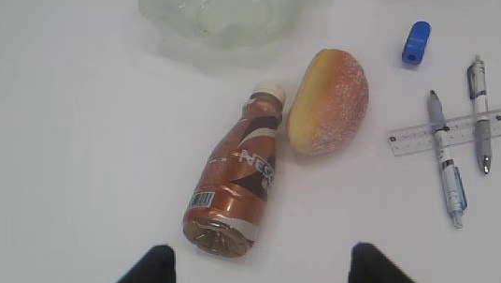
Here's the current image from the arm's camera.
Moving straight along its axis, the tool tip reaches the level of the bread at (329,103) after 279 millimetres.
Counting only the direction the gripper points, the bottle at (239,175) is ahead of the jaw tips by 220 millimetres.
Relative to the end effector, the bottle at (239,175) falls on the left.
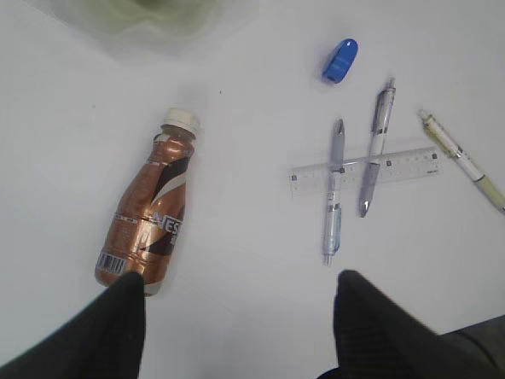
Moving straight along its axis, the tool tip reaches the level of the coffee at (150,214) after 213 millimetres.
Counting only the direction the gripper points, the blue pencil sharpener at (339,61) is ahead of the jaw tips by 325 millimetres.
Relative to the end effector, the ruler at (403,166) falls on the right.
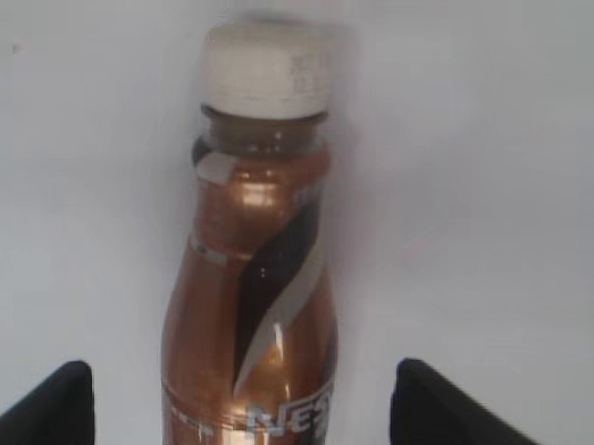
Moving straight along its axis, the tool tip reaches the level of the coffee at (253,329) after 34 millimetres.
